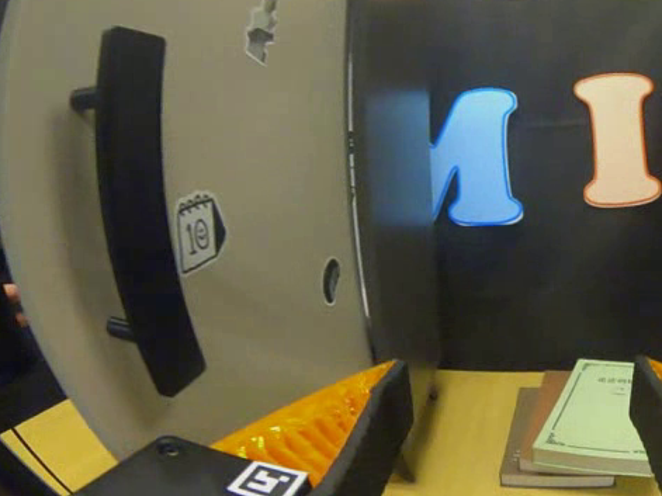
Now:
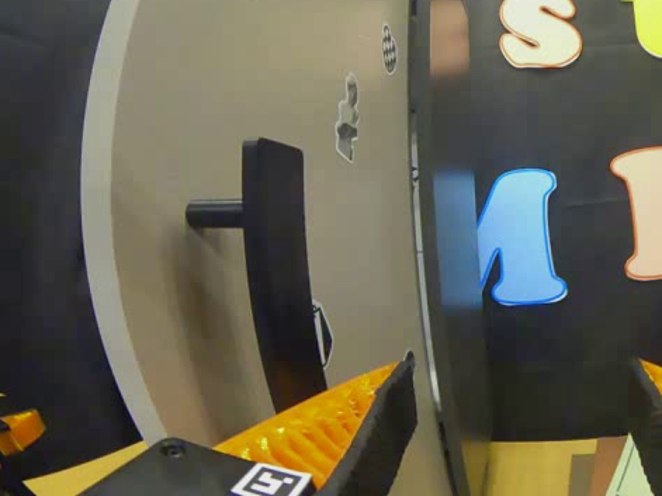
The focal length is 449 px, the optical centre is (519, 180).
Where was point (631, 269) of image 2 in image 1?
[589, 194]
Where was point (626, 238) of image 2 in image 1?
[585, 162]
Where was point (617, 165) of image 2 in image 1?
[581, 89]
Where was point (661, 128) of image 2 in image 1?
[628, 56]
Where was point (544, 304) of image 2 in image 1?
[499, 225]
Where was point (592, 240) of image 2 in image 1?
[551, 163]
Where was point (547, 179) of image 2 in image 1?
[508, 99]
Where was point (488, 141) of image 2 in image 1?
[447, 59]
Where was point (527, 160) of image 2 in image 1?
[488, 80]
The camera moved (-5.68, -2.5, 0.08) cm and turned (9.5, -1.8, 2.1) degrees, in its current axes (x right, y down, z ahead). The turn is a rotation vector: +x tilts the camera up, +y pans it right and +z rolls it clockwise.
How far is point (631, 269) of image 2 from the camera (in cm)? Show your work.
In image 1: (589, 194)
Lens distortion: too large to triangulate
Depth: about 91.5 cm
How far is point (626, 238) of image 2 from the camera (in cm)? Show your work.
In image 1: (585, 162)
Lens distortion: too large to triangulate
Depth: about 92.7 cm
